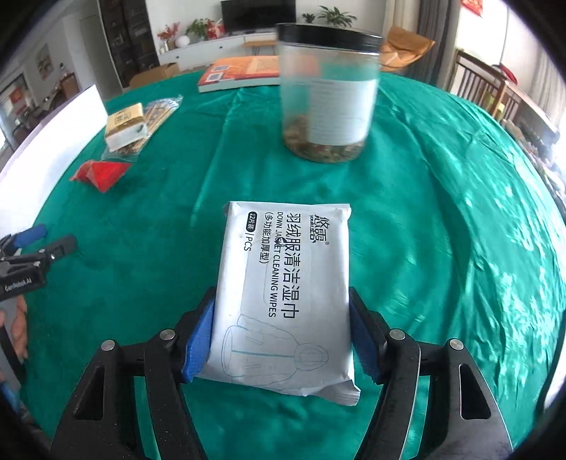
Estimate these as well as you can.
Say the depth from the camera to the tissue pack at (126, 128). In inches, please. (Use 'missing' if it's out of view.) 7.2
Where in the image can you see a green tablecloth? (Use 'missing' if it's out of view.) (442, 247)
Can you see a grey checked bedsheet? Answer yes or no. no
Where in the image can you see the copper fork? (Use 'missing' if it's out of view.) missing
